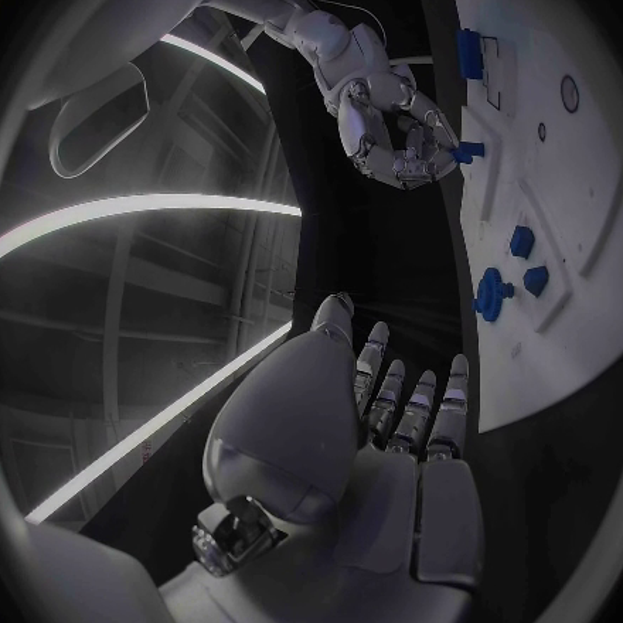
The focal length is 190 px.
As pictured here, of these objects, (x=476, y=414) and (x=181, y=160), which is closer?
(x=476, y=414)

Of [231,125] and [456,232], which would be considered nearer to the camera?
[456,232]

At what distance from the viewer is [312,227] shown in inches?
62.67

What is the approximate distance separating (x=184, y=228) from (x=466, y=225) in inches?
96.79

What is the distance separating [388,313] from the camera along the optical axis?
3.489 ft

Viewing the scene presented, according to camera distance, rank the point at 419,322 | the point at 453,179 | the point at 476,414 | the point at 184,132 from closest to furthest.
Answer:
the point at 476,414 < the point at 453,179 < the point at 419,322 < the point at 184,132

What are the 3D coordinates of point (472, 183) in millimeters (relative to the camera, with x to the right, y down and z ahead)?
(268, -177, 226)

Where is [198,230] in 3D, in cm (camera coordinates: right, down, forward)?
(-136.0, -79.7, 201.8)

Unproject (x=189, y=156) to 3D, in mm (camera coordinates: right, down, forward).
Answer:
(-1471, -1502, 1755)

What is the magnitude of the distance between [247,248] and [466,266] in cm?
229.2

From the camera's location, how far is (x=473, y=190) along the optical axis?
0.736 feet

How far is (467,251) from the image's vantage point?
30.6cm

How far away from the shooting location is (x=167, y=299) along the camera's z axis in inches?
70.70

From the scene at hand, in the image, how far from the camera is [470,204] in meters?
0.27

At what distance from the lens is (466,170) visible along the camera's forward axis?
241mm

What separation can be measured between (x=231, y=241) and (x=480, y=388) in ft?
8.82

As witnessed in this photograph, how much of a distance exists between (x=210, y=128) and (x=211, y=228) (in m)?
1.12

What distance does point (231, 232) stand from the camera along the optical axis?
238.5 centimetres

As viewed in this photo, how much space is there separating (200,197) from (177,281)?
92.9 centimetres

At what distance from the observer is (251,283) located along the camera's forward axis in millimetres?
2310

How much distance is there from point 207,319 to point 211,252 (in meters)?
0.68

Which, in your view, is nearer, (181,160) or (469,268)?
(469,268)

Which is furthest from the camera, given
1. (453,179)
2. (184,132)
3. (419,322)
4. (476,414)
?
(184,132)
